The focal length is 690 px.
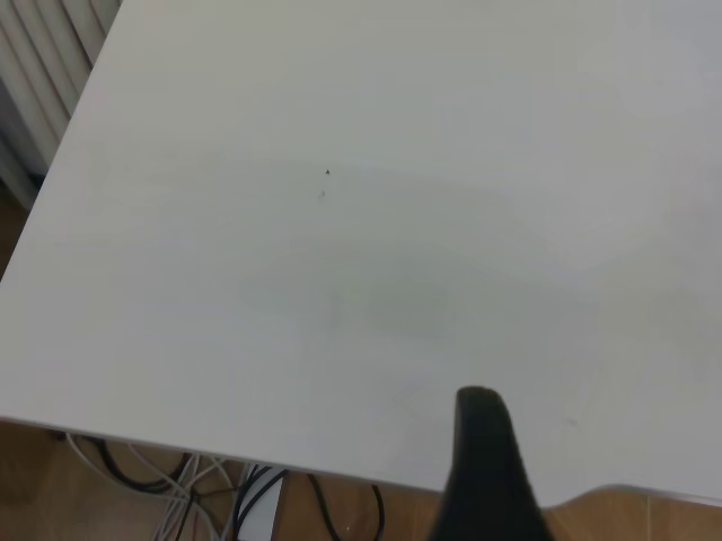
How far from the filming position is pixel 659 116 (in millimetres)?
601

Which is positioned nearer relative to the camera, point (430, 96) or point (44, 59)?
point (430, 96)

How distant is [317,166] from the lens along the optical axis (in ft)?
1.884

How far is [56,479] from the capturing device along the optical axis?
164.7 centimetres

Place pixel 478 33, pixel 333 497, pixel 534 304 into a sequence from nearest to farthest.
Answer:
pixel 534 304 < pixel 478 33 < pixel 333 497

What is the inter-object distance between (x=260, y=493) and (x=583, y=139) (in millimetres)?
1233

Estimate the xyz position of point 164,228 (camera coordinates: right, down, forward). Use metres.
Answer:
(-0.161, -0.040, 0.547)

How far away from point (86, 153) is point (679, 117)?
503mm

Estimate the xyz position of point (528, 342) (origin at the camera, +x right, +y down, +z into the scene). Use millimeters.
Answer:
(118, 47, 512)

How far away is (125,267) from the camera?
53.3 centimetres

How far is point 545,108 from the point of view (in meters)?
0.603

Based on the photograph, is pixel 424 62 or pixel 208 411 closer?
pixel 208 411

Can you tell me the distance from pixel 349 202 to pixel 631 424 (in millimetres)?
269

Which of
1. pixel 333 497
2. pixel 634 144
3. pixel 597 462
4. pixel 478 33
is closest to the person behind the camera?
pixel 597 462

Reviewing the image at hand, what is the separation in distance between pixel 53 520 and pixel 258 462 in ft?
4.490

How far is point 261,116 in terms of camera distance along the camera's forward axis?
1.950 ft

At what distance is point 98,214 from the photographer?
55.2cm

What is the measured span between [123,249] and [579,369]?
1.168 ft

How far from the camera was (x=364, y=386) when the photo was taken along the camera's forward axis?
496 mm

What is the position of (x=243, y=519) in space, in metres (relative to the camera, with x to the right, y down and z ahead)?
(-0.281, 0.539, 1.558)

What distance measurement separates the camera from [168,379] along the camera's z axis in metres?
0.496

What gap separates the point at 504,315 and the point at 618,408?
10.3cm

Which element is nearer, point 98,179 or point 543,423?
point 543,423
